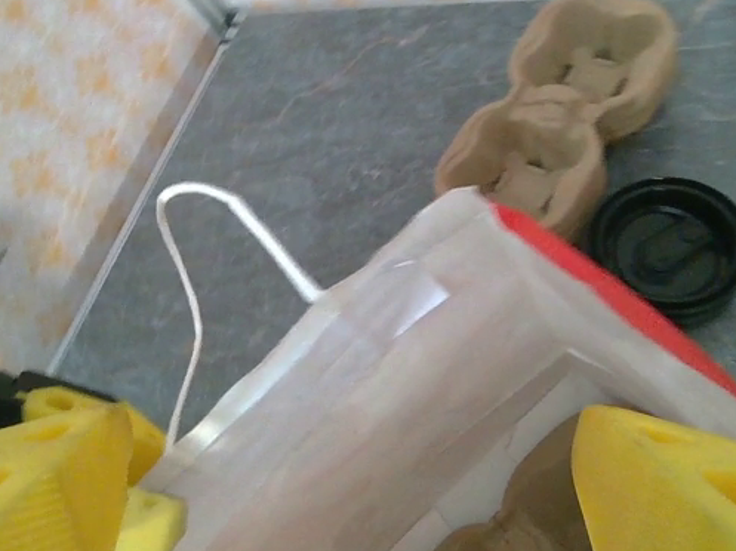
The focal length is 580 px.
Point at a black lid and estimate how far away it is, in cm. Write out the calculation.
Pixel: (670, 236)
Edge pixels: (614, 193), (735, 286)
Size in pixels = sqrt((735 - 614)**2 + (286 - 193)**2) = 153 px
Physical size ~ 8.8 cm
Distance = focal length * physical size / size in pixels = 580 * 8.8 / 153 = 33.4 cm
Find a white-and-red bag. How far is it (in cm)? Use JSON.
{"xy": [378, 434], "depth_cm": 28.4}
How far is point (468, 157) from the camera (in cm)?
43.6
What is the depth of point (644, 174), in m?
0.447
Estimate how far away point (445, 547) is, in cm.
37.7
